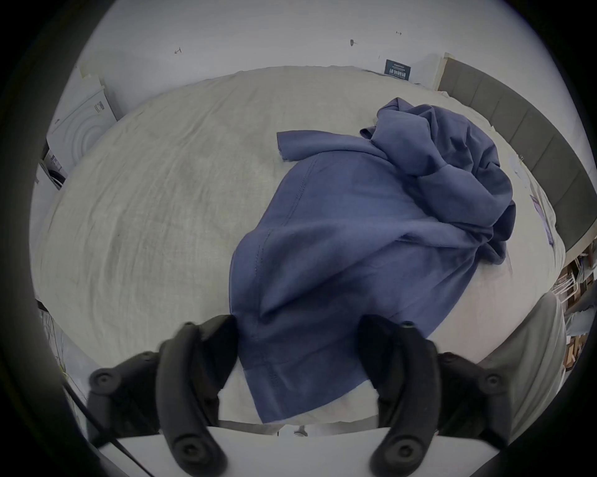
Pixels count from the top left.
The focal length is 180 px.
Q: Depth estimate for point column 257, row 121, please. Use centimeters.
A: Roughly 22.3 centimeters.
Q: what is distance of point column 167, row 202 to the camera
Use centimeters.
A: Roughly 15.4 centimeters.
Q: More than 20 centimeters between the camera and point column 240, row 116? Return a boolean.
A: True
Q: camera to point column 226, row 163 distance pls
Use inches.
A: Roughly 7.0 inches.
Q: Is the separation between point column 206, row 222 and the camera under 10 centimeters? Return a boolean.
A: False
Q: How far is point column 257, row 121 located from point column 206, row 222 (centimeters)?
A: Roughly 18.3 centimeters.
